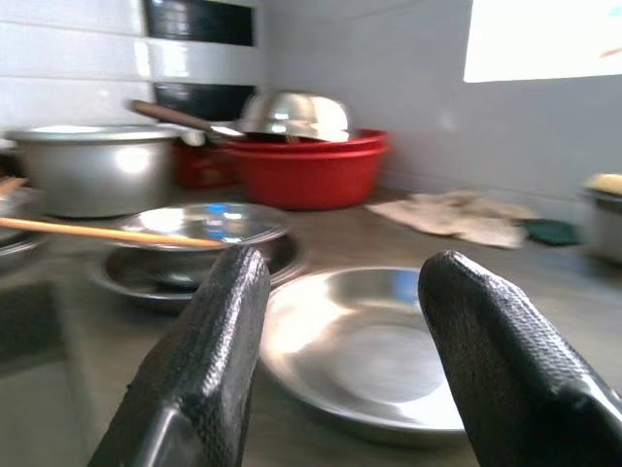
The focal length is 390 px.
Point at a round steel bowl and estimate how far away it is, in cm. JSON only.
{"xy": [227, 223], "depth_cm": 40.8}
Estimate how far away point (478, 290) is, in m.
0.075
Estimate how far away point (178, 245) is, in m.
0.349
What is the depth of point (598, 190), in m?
0.393
